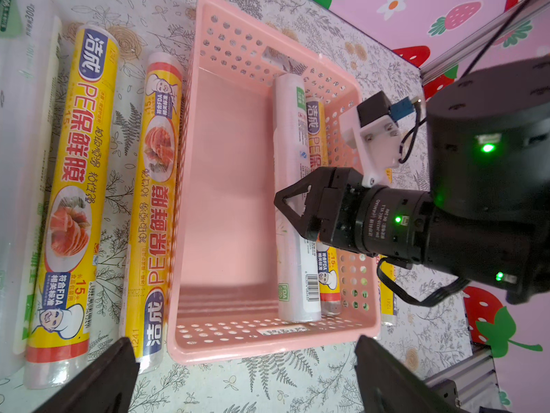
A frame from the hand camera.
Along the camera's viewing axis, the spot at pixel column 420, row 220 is 0.186 metres out.
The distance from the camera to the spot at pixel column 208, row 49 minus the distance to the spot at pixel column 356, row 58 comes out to -0.249 metres.
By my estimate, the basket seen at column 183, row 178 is 0.194 metres from the camera.
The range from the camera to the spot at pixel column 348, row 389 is 0.349 metres.
